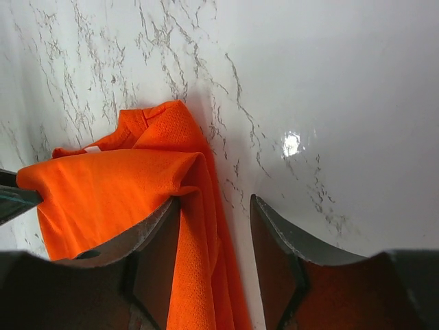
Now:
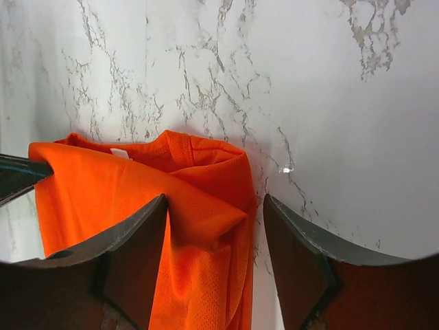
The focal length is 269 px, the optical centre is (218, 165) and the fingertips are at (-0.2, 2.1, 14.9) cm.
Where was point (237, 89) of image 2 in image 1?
[187, 19]
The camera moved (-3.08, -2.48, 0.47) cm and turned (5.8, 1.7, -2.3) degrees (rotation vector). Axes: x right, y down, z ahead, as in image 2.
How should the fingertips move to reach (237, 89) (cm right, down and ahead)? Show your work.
Match in image 1: (187, 19)
Lens distortion: small
Without the rotation = (187, 19) rotated by (-5.8, -1.7, 2.3) degrees = (186, 51)
Disparity in x = 186 − 237 = -51 px
Pixels from centre = 186 − 218 = -32 px
Depth = (focal length × move right − pixels from centre × move ahead) / disparity = (269 × (-3.08) − (-32) × 0.47) / (-51) = (-828.52 − (-15.04)) / (-51) = -813.48 / (-51) = 16.0 cm
Right of the camera = (x − centre x) × depth / focal length = (237 − 218) × 16.0 / 269 = 1.1 cm
Down from the camera = (y − centre y) × depth / focal length = (89 − 165) × 16.0 / 269 = -4.5 cm
Offset = (right, down, depth) − fingertips = (1.1, -4.5, 16.0) − (-0.2, 2.1, 14.9) = (1.3, -6.6, 1.1) cm
Would the fingertips close on that exact spot? no
